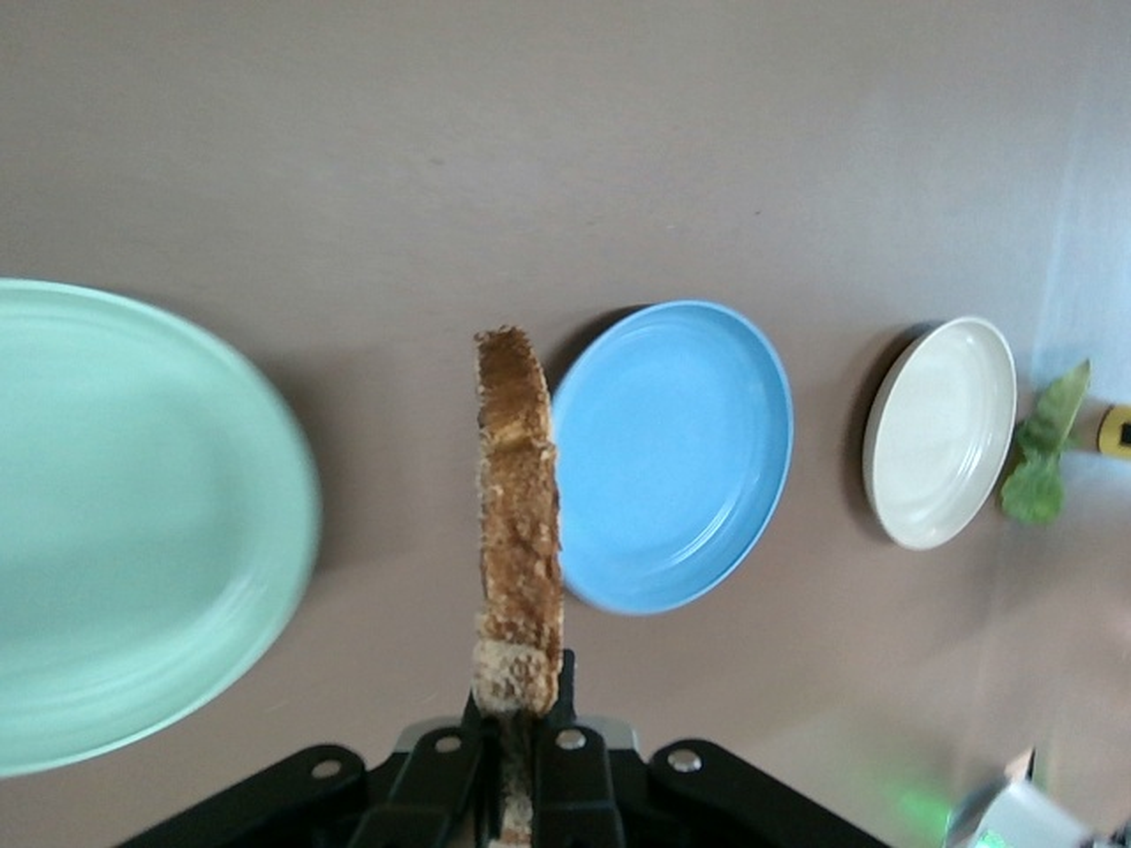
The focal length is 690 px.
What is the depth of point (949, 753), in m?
0.768
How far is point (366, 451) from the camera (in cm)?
35.3
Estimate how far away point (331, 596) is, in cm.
35.9
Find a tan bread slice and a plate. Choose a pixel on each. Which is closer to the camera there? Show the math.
Tan bread slice: pixel (520, 619), depth ≈ 13.4 cm
Plate: pixel (159, 484), depth ≈ 30.1 cm
Depths: 13.4 < 30.1
Closer: tan bread slice
